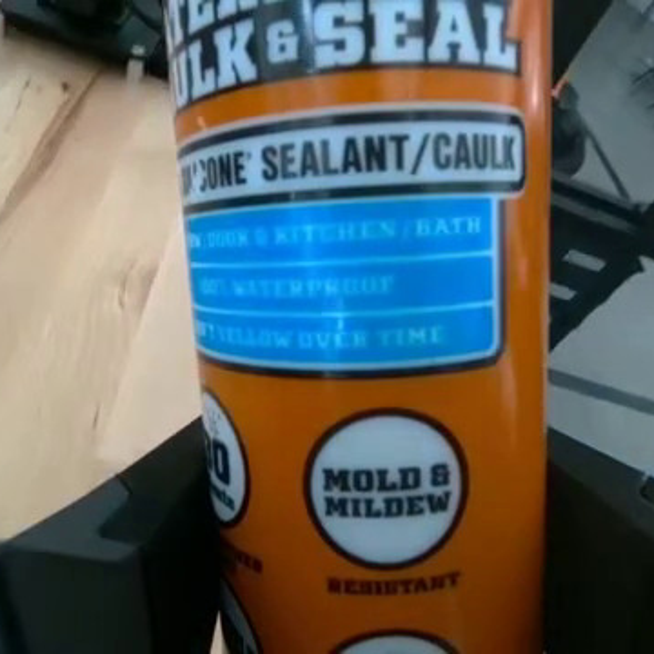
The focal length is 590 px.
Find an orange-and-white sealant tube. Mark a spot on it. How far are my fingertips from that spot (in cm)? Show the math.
Where the fingertips would meet: pixel (366, 435), depth ≈ 11.0 cm
Orange-and-white sealant tube: pixel (362, 124), depth ≈ 6.2 cm
Forward = object depth - fingertip depth = 6.2 - 11.0 = -4.8 cm
Right of the fingertips ≈ -0.5 cm
Down from the fingertips ≈ -4.1 cm
Distance = √(forward² + right² + down²) = √((-4.8)² + (-0.5)² + (-4.1)²) = 6.3 cm
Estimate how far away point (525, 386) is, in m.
0.07
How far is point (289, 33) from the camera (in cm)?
6.2
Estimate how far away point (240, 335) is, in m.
0.07
